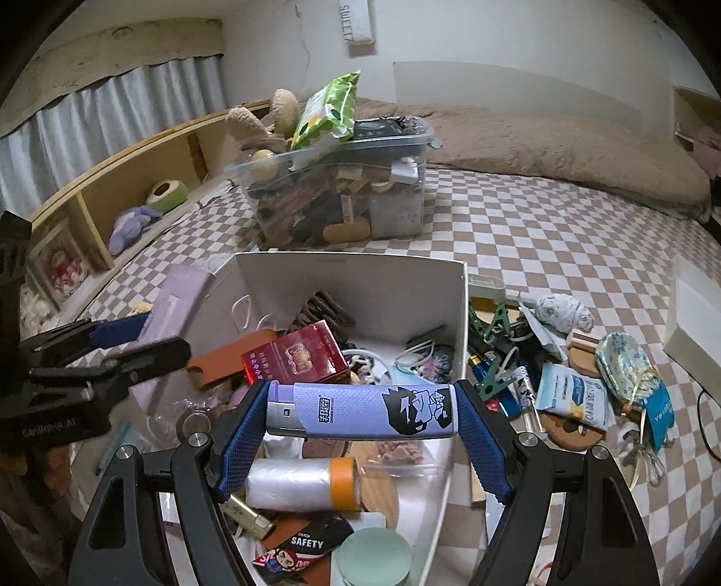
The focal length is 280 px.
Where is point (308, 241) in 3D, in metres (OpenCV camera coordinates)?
(-0.110, -0.137, 0.540)

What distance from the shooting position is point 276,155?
388 mm

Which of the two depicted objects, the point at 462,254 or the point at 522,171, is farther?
the point at 522,171

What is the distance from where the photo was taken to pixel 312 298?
281 millimetres

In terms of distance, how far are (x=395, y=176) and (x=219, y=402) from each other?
0.416m

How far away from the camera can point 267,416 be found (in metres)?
0.102

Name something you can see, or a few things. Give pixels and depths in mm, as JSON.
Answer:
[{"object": "lighter", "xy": [361, 417], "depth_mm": 100}]

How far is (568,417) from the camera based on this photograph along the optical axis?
0.658ft

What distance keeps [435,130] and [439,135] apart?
2.3 cm

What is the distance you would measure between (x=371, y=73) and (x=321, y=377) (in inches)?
48.57

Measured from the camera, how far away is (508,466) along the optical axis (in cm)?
6.2

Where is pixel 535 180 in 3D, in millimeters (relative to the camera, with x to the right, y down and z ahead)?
(533, -402, 675)

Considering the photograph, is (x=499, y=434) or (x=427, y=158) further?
(x=427, y=158)

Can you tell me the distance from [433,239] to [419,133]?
196mm

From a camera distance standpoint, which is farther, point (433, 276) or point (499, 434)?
point (433, 276)

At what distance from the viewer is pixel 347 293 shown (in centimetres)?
29.1

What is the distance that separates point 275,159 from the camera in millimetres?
394

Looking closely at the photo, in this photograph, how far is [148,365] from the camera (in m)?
0.105
